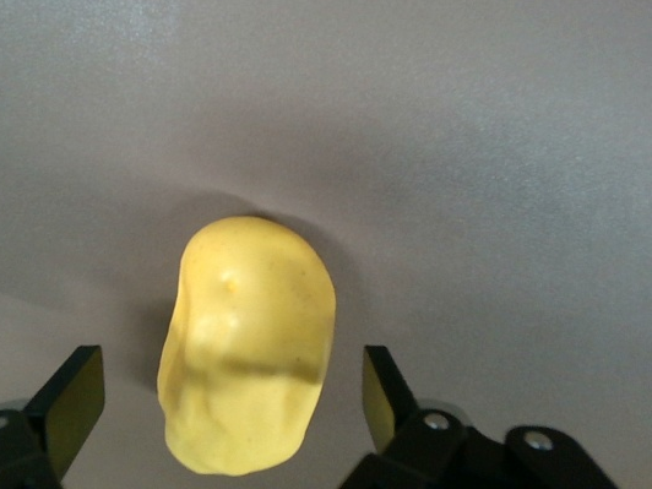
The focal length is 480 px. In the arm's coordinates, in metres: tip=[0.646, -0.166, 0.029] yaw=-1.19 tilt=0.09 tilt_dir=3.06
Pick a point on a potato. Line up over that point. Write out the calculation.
Potato: at (246, 362)
Where the gripper would land: (233, 379)
Gap right in the image ~ 0.007 m
Gap up in the image ~ 0.019 m
Image right, in the arm's axes = (cos(yaw), sin(yaw)) = (cos(-1.19), sin(-1.19)) = (0.372, -0.928)
Image up, in the arm's axes = (-sin(yaw), cos(yaw)) = (0.928, 0.372)
Move = gap right * image right + gap up * image up = 0.007 * (0.372, -0.928) + 0.019 * (0.928, 0.372) = (0.020, 0.001) m
Goal = tip + move = (0.646, -0.166) + (0.020, 0.001) = (0.666, -0.165) m
Length of the move = sqrt(0.020**2 + 0.001**2) = 0.02002 m
Lined up before the move (within 0.02 m)? 0.02002 >= 0.02, so no
